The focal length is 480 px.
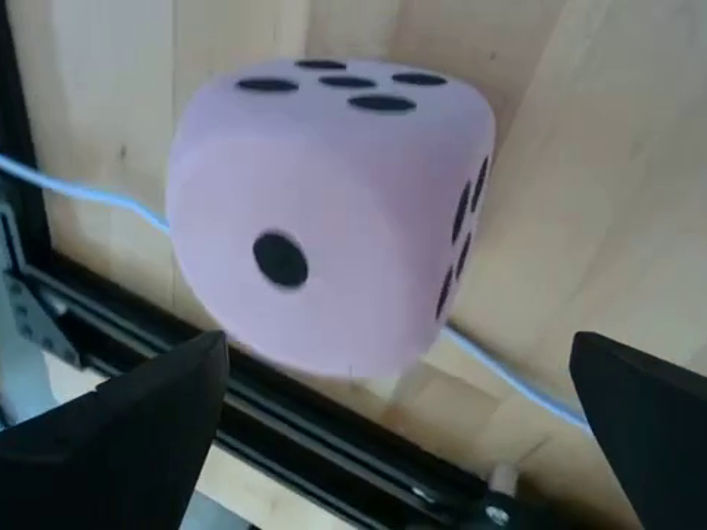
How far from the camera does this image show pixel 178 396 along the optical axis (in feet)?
0.271

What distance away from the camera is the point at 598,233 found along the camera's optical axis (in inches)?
6.33

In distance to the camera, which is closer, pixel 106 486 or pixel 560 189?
pixel 106 486

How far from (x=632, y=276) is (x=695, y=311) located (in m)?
0.024

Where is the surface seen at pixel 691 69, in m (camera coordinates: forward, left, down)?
(0.131, -0.093, -0.054)

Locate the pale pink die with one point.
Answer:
(323, 221)

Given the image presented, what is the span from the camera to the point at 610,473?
204 millimetres

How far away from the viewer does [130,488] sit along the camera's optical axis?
0.069m

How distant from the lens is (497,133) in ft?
0.519

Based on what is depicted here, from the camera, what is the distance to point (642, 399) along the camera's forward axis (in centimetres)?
8.3

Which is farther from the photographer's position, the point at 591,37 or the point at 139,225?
the point at 139,225

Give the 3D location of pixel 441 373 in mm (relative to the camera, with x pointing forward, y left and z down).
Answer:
(214, -39, 49)

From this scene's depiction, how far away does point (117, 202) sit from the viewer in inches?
9.35

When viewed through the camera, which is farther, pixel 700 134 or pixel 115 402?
pixel 700 134

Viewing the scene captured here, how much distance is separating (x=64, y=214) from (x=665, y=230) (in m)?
0.283

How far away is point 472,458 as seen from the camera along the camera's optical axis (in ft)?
0.766

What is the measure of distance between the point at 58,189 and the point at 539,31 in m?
0.229

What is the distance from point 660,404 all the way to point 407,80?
0.098 m
